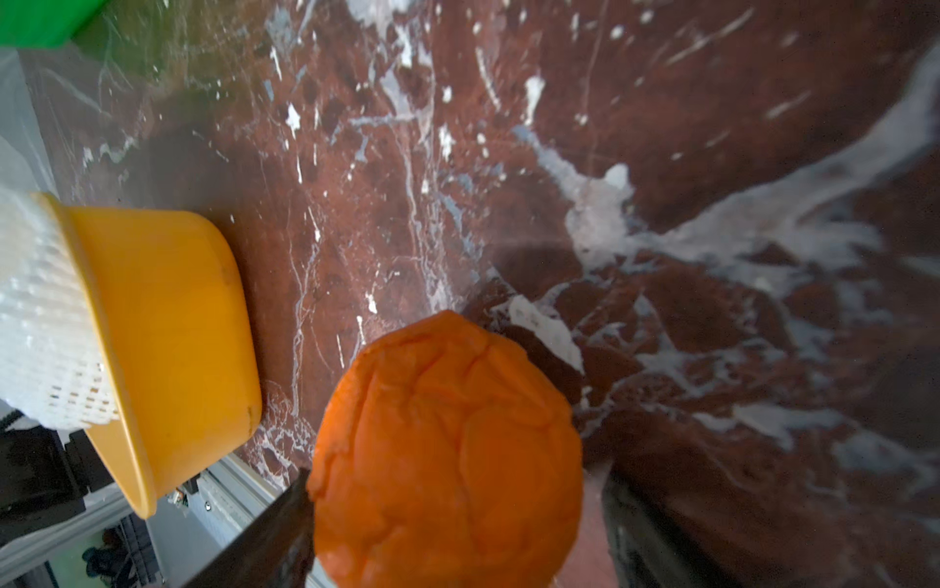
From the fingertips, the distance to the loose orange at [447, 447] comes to 3cm.
